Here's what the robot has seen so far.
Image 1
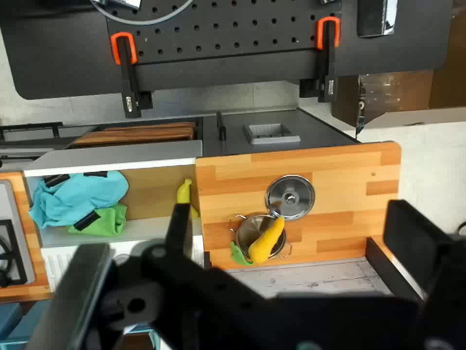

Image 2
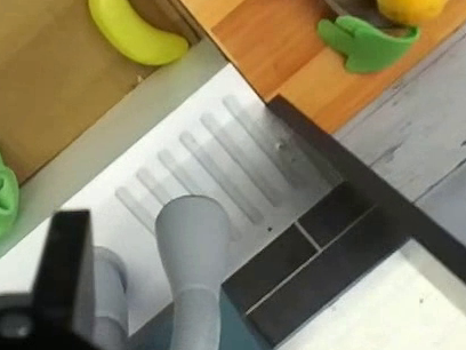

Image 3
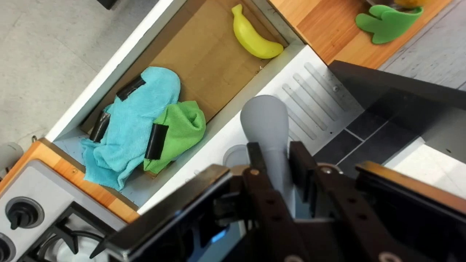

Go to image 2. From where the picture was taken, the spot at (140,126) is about 21.6 in away.
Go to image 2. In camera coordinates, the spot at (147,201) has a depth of 21.3 in.
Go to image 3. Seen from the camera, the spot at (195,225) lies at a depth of 4.0 in.
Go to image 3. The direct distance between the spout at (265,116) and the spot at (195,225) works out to 3.7 in.
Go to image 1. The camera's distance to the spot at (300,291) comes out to 25.8 in.
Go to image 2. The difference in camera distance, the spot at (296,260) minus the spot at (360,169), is 4.2 in.
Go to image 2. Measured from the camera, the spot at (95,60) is 23.6 in away.
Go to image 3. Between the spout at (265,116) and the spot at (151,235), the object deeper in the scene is the spout at (265,116).
